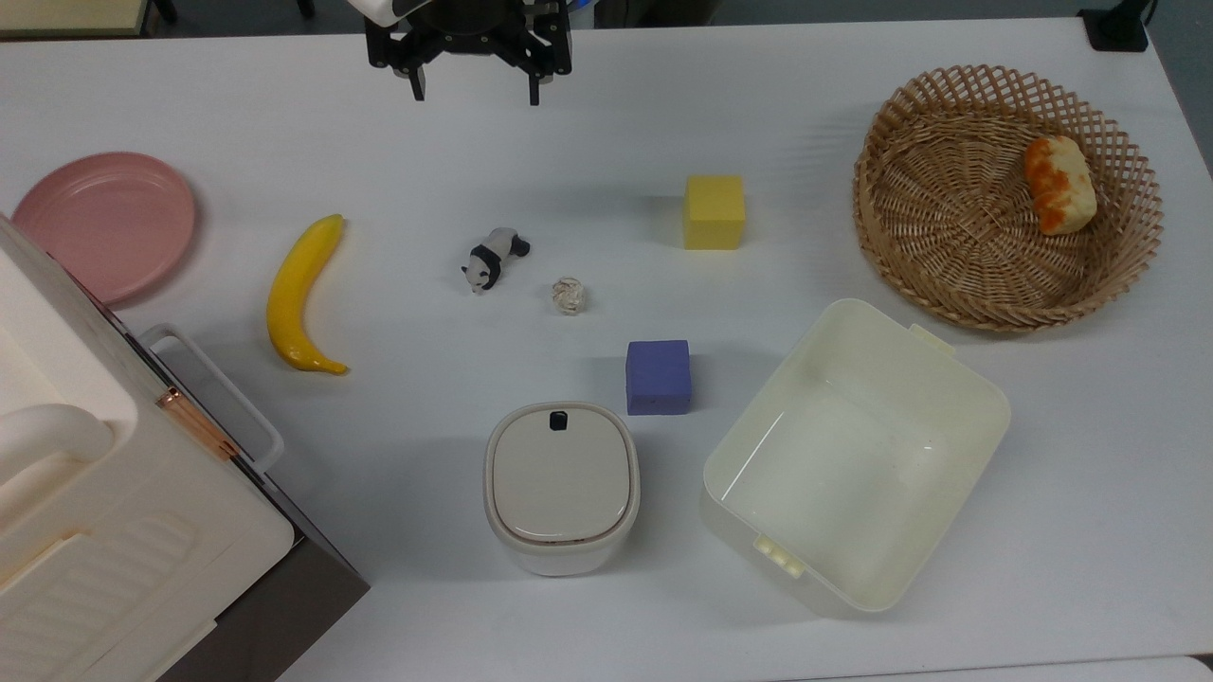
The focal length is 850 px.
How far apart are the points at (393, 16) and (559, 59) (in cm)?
16.1
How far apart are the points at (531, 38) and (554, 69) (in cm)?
2.9
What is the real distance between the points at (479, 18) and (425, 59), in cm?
8.3
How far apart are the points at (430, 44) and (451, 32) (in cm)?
4.8
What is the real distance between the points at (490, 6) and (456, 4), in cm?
2.3
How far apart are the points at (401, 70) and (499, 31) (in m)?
0.091
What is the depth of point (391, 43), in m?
0.638
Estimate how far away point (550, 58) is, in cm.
63.0
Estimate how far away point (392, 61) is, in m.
0.643
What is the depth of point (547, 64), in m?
0.644
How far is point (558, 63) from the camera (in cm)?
63.6
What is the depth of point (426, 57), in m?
0.622
